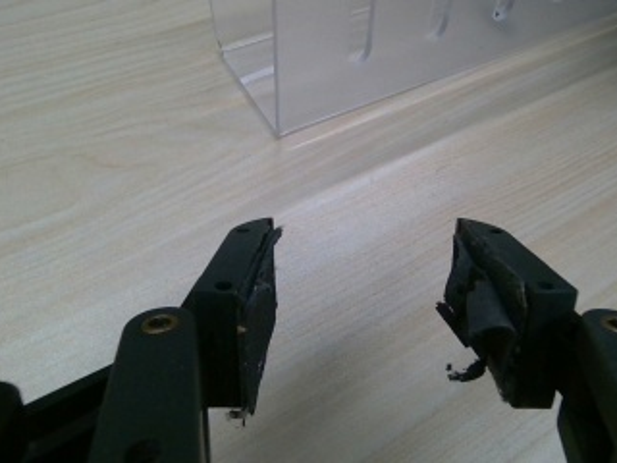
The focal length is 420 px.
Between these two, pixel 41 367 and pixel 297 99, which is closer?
pixel 41 367

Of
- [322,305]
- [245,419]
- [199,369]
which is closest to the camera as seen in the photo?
[199,369]

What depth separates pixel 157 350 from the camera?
65 millimetres

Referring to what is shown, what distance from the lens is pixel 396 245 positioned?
6.45 inches

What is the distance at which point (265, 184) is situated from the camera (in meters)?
0.177

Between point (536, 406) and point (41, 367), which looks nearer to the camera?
point (536, 406)

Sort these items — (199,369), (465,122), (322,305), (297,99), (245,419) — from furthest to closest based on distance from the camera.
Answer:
1. (465,122)
2. (297,99)
3. (322,305)
4. (245,419)
5. (199,369)

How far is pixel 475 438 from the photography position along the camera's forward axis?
12.9 cm

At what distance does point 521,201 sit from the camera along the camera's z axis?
7.00 inches

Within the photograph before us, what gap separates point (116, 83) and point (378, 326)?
167 mm

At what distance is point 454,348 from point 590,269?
2.77 inches

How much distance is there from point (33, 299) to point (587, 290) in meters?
0.203

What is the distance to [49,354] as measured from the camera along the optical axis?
138 mm

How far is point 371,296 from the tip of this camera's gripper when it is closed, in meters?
0.043

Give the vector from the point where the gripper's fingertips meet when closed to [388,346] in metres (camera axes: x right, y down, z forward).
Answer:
(0.012, 0.032, 0.030)

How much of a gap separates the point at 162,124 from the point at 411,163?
114mm

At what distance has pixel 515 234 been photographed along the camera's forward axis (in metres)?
0.169

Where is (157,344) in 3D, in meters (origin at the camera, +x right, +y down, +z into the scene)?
(-0.023, 0.018, 0.066)

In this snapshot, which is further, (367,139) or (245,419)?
(367,139)

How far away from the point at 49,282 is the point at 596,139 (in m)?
0.248

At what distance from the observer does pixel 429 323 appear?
5.81 inches

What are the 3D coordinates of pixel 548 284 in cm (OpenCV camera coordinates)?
(4.3, 1.0, 7.3)

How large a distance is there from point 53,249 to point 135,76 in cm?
9.7

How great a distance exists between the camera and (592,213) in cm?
17.6

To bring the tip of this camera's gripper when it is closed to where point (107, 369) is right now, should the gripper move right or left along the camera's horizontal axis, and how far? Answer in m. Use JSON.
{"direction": "left", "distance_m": 0.050}

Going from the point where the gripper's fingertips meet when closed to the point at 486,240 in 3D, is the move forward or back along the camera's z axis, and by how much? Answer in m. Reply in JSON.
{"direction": "back", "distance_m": 0.023}

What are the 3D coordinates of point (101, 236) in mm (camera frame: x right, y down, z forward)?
(-78, 2, 161)
